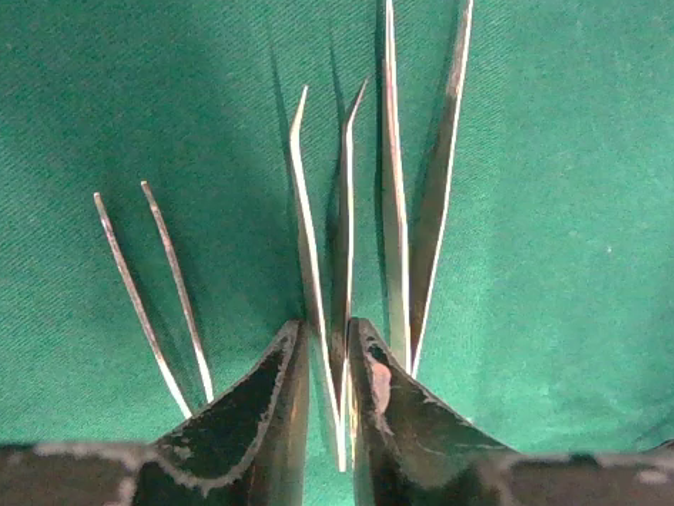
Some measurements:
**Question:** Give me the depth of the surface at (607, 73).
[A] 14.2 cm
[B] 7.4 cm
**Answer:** [A]

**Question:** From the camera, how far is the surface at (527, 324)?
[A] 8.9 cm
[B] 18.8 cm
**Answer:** [B]

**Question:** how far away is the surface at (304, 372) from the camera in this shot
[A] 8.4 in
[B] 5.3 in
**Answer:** [B]

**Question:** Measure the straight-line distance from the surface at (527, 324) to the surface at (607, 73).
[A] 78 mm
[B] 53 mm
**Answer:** [A]

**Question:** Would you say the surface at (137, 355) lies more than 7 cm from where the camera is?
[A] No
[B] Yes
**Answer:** [B]

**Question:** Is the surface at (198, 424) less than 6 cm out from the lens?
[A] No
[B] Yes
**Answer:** [A]

